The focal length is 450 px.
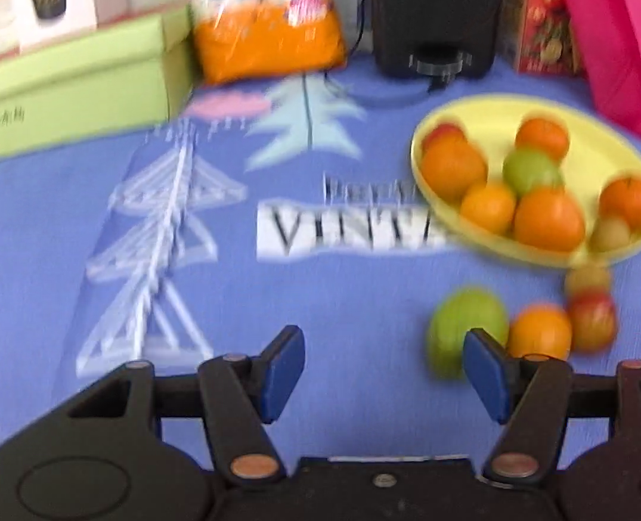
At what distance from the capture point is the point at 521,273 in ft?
0.757

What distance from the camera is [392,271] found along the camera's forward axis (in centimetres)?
23.6

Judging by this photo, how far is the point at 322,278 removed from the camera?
233 mm

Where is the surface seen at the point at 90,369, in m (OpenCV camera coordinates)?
(-0.114, 0.054, 0.194)

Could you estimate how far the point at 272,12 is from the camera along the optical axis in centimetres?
37.2

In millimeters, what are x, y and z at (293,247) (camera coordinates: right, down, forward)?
(-15, -7, 249)

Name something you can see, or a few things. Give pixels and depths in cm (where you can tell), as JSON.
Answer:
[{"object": "green fruit", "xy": [460, 329]}, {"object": "green box", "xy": [62, 98], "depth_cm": 33.1}]

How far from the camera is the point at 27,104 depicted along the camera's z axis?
329 mm

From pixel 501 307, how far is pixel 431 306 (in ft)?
0.134

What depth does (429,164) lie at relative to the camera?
262mm

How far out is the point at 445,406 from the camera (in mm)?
177

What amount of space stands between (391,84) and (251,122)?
0.141m

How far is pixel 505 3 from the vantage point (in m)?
0.400

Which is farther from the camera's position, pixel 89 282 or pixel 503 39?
pixel 503 39

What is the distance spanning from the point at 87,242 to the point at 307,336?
158 mm

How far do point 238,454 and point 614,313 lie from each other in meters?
0.188

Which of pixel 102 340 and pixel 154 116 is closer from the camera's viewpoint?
pixel 102 340

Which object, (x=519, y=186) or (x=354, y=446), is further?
(x=519, y=186)
